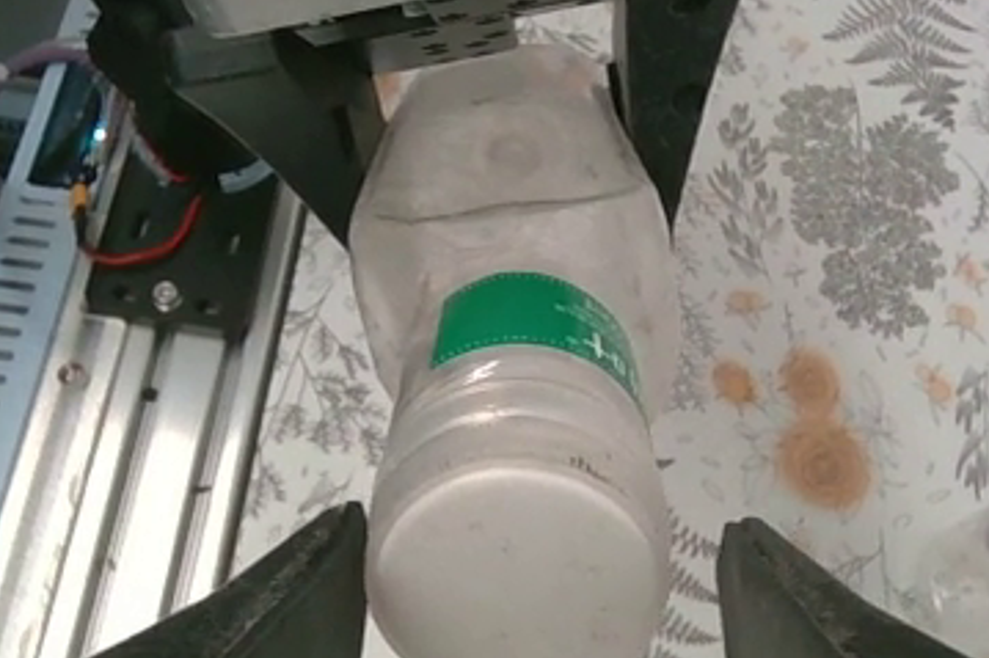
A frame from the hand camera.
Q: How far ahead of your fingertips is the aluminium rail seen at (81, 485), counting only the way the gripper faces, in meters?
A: 0.174 meters.
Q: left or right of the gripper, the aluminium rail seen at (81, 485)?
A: Left.
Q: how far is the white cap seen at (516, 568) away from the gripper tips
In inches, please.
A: 0.6 inches.
